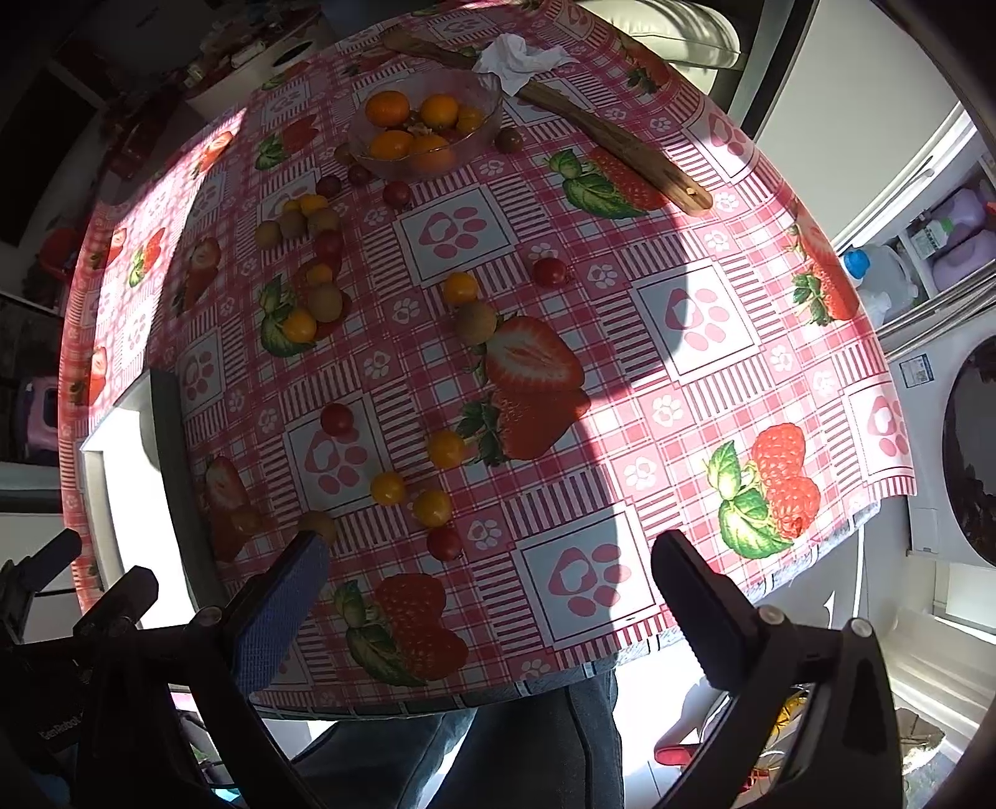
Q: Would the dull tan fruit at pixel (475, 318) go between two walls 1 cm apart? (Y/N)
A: N
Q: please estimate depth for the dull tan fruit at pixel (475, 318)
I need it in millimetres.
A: 217 mm
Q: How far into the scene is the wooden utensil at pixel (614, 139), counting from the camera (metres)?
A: 0.229 m
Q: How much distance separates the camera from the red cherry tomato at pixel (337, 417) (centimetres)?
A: 22.8 cm
